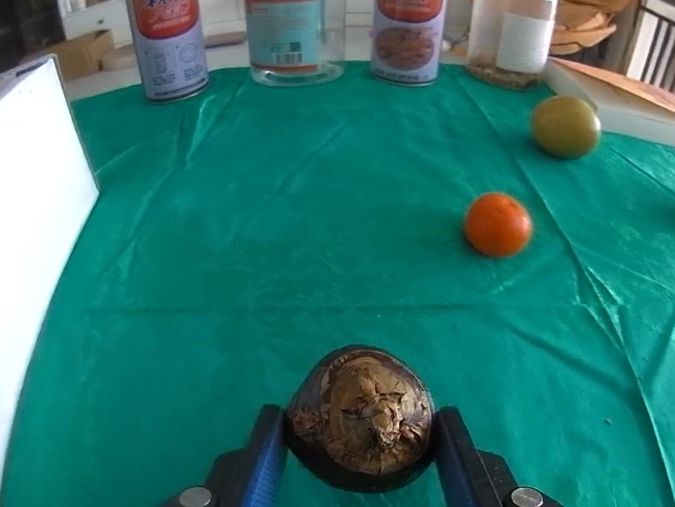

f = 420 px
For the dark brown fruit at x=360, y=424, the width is 4 cm.
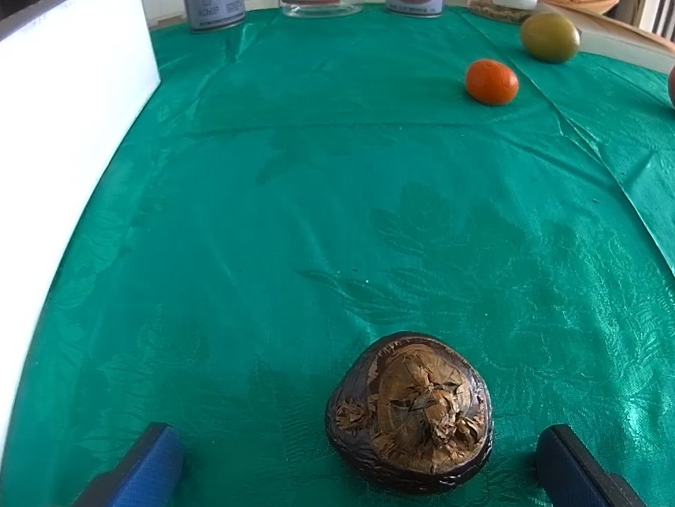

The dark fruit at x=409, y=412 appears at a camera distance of 9 cm.
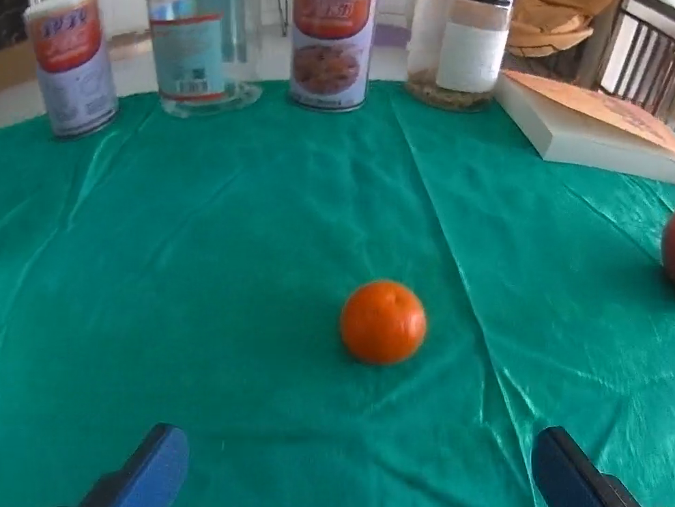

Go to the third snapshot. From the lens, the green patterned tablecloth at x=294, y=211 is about 22 cm away.
